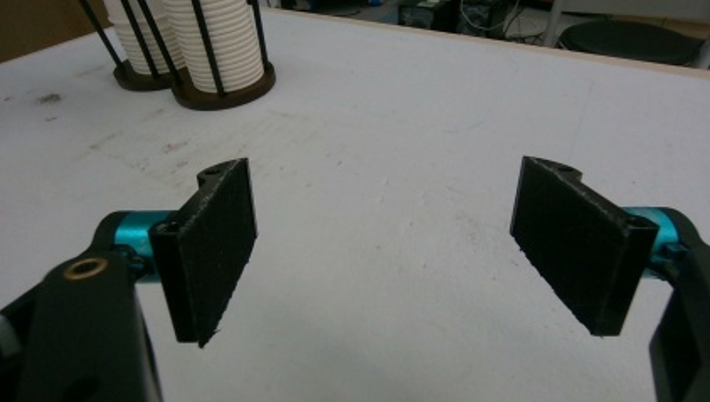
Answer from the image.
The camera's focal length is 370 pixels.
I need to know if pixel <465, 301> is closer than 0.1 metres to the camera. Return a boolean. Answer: false
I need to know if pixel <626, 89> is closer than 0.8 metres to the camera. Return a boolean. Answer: true
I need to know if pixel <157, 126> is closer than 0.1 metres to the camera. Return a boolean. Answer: false
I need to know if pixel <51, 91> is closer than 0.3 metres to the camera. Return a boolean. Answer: false
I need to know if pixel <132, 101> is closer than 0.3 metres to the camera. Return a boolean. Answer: false
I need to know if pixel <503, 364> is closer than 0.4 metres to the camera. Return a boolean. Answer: true
